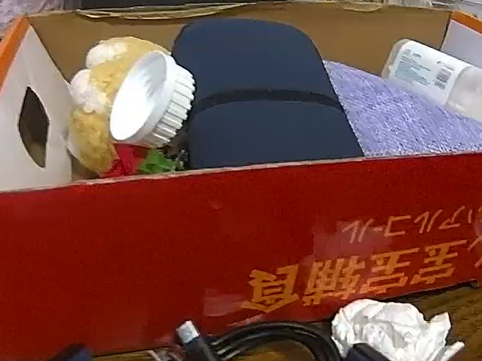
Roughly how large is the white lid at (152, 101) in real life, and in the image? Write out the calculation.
True span ≈ 3.6 cm
Edge pixels: (130, 142), (175, 62)
Apparent span = √((175 − 130)² + (142 − 62)²) = 92 px
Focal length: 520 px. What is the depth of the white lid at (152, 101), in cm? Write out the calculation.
Distance = focal length × true span ÷ apparent span = 520 × 3.6 ÷ 92 = 20.3 cm
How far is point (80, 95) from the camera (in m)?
0.235
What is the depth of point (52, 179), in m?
0.219
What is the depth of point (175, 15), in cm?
32.3
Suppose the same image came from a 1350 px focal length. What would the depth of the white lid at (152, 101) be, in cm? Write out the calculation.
Distance = focal length × true span ÷ apparent span = 1350 × 3.6 ÷ 92 = 52.8 cm
